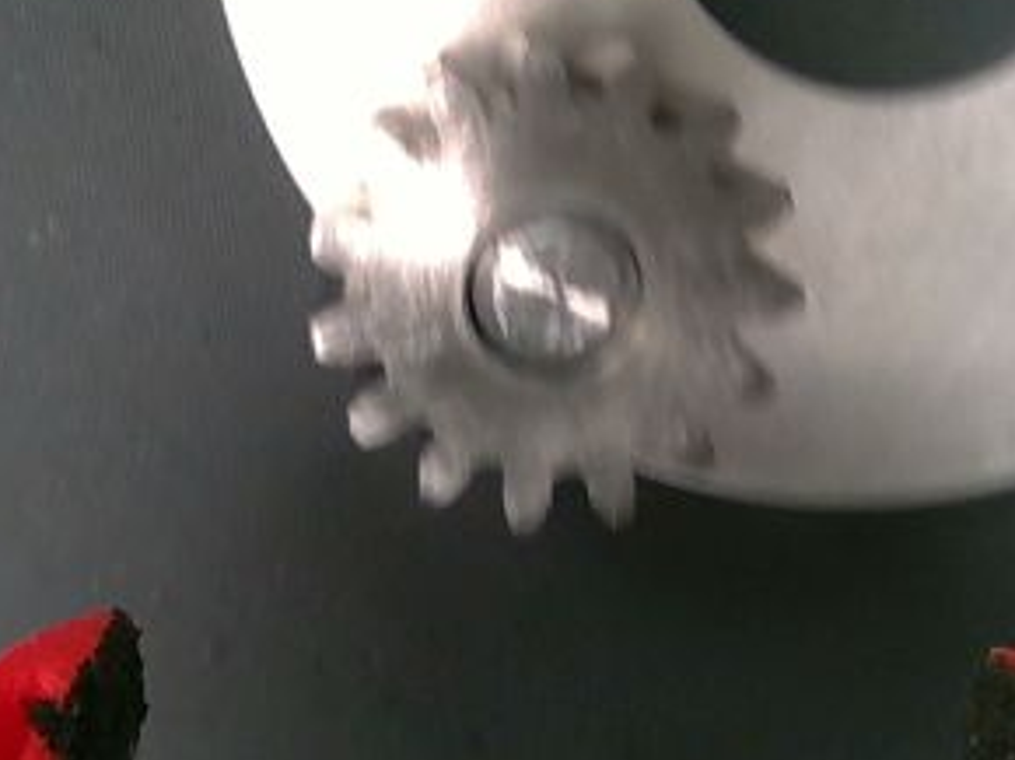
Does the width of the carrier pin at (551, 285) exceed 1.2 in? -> no
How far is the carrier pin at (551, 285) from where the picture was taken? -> Maybe 0.113 m.
